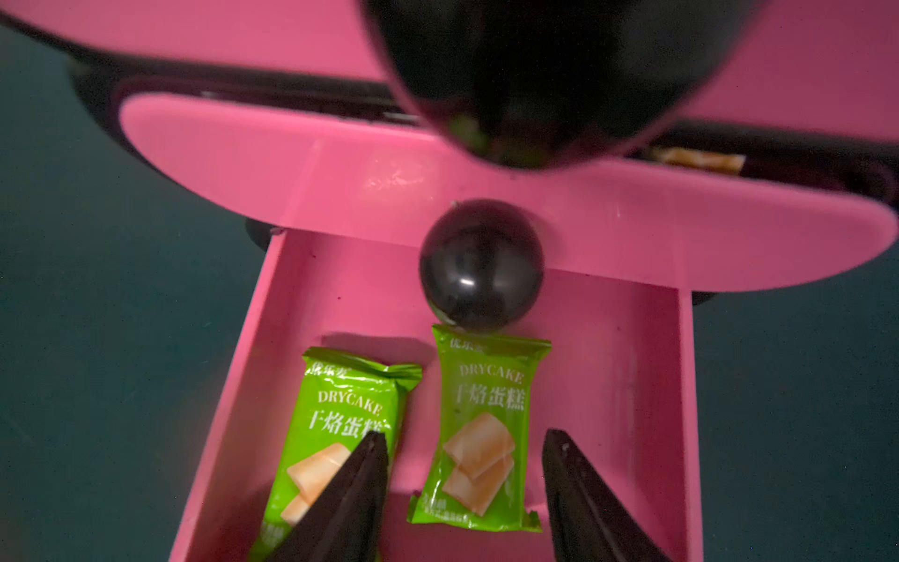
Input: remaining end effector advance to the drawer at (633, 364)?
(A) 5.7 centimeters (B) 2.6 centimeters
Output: (A) 5.7 centimeters
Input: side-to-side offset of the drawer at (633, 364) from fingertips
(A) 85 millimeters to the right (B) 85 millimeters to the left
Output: (A) 85 millimeters to the right
